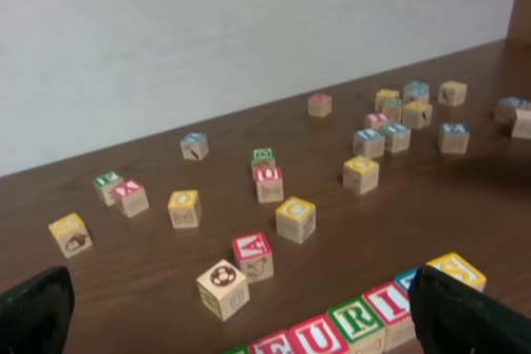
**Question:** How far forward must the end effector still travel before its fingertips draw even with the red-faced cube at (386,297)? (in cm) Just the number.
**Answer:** 10.7

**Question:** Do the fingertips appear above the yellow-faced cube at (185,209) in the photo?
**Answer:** no

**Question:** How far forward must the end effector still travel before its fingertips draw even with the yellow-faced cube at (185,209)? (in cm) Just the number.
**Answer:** 24.1

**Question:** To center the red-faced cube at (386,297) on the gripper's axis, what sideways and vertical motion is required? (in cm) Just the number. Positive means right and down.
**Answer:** (10.7, 12.1)

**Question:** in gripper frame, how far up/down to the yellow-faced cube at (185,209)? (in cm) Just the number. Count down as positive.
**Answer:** 13.5

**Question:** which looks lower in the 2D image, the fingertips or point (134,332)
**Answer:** point (134,332)

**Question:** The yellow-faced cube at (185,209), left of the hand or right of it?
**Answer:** left

